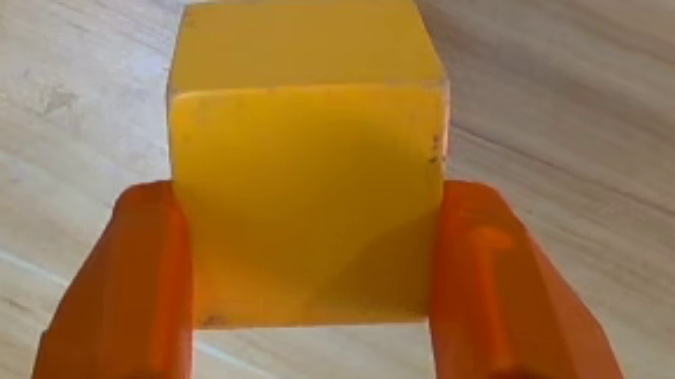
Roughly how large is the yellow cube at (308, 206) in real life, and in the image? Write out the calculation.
Physical span ~ 5.2 cm
Opposite edges: (308, 1), (308, 324)
Span in the image = 324 - 1 = 323 px
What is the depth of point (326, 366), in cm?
28.5
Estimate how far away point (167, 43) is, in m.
0.26
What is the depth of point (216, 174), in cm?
13.2
